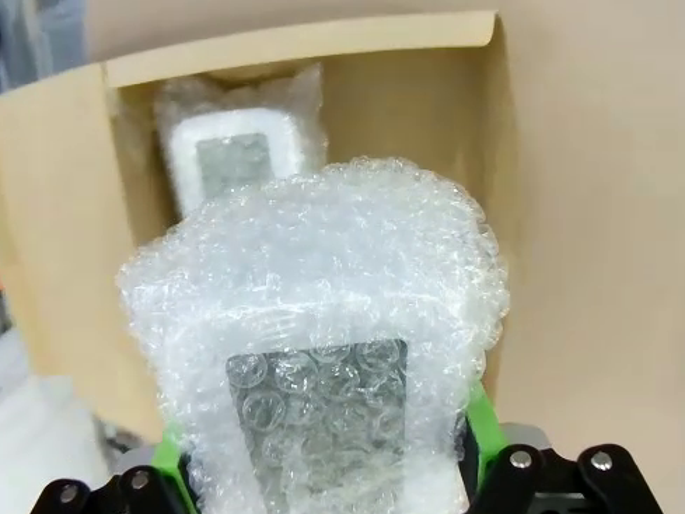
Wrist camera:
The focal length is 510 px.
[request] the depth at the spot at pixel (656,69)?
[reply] about 25.1 cm
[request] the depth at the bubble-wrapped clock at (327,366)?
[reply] about 10.4 cm
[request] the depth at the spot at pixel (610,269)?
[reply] about 30.7 cm
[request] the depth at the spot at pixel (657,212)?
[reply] about 28.6 cm
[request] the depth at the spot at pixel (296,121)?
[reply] about 25.1 cm
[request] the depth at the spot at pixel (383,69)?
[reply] about 27.9 cm
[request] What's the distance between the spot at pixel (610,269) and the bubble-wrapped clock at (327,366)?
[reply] about 27.2 cm
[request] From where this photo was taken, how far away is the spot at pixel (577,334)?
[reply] about 33.0 cm
